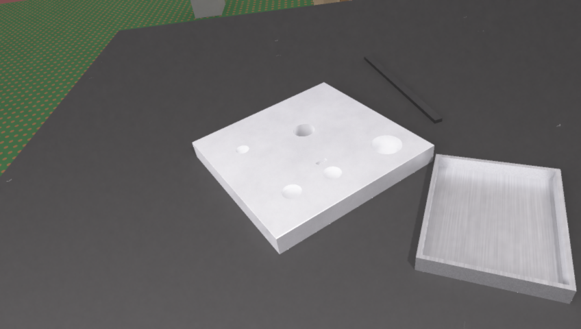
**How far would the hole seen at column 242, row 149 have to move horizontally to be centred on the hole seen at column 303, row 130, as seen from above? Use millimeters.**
around 74 mm

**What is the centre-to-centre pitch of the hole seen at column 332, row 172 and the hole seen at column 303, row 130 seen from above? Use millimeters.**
around 84 mm

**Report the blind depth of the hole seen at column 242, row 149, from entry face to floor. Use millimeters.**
around 5 mm

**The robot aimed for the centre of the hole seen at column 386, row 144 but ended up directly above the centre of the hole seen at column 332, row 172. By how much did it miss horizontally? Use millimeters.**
around 71 mm

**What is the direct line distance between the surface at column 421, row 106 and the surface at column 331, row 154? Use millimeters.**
around 153 mm

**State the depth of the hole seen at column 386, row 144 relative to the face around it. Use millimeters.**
around 14 mm

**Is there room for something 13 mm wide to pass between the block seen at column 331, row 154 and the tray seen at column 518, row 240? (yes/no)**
no

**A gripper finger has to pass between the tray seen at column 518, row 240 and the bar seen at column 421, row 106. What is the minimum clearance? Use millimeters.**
around 78 mm

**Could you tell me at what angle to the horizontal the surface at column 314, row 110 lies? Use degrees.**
around 0 deg

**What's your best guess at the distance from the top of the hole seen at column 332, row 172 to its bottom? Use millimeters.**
around 5 mm

